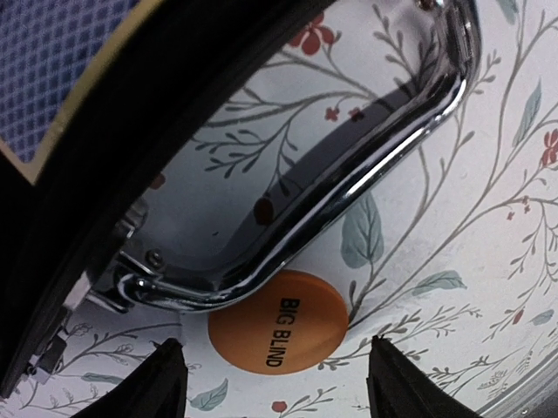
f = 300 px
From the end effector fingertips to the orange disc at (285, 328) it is 1 centimeter.
